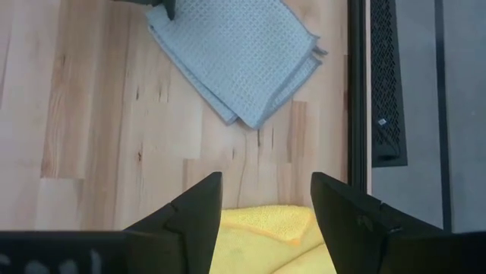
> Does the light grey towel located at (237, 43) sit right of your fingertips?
no
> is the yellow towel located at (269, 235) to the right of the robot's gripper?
yes
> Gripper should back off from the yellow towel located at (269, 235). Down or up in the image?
up
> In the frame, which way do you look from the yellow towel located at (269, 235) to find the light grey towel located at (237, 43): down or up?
up
